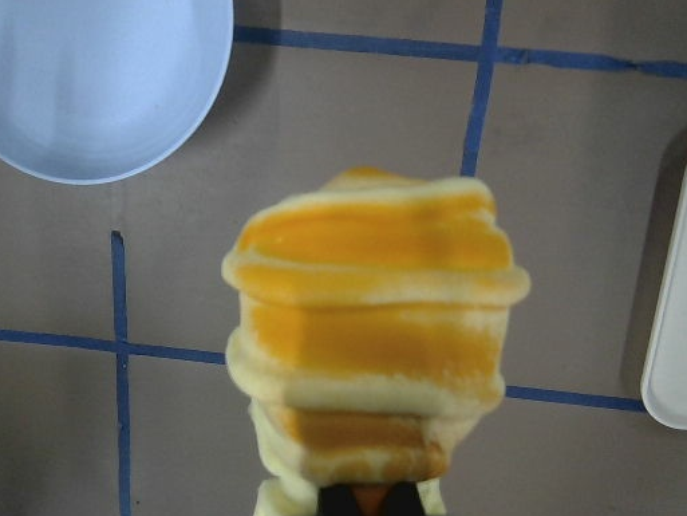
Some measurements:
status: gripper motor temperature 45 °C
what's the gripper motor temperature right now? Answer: 45 °c
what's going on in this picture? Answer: a soft-looking, ridged yellow-orange and cream item is in front of the camera, above a tan surface marked with blue lines, with a round dish and part of a white tray-like item at the edges.
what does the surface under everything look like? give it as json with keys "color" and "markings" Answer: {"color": "tan", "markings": "blue tape lines in a grid"}
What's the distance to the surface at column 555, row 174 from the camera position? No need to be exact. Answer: Around 0.42 meters
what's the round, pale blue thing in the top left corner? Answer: a bowl or dish
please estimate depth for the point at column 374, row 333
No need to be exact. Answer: Around 0.15 meters
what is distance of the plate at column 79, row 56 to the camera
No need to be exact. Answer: Around 0.41 meters
